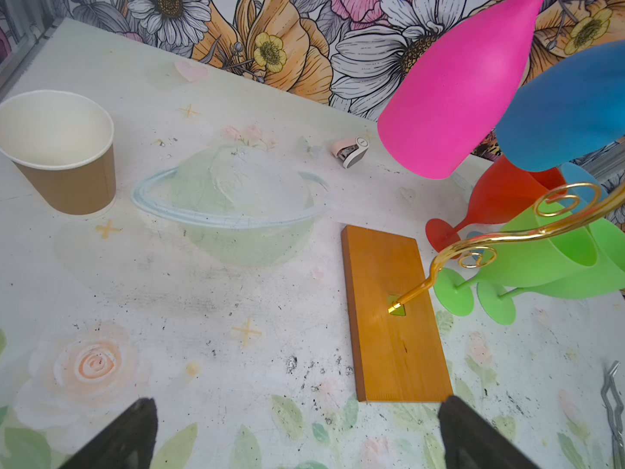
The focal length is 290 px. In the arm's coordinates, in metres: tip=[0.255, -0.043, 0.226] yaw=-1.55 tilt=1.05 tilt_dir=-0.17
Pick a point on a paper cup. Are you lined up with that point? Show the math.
Paper cup: at (52, 130)
Spot straight below the gripper: (222, 435)
Error right in the image ≈ -0.201 m
Error up in the image ≈ 0.239 m
Image right, in the arm's axes = (cos(yaw), sin(yaw)) = (cos(-1.55), sin(-1.55)) = (0.021, -1.000)
Image up, in the arm's axes = (-sin(yaw), cos(yaw)) = (1.000, 0.021)
Move = error right × image right + error up × image up = -0.201 × (0.021, -1.000) + 0.239 × (1.000, 0.021) = (0.235, 0.206) m
Goal = tip + move = (0.255, -0.043) + (0.235, 0.206) = (0.490, 0.163) m
Distance to move = √(0.235² + 0.206²) = 0.313 m
Lined up (within 0.02 m)? 0.313 ≥ 0.02, so no
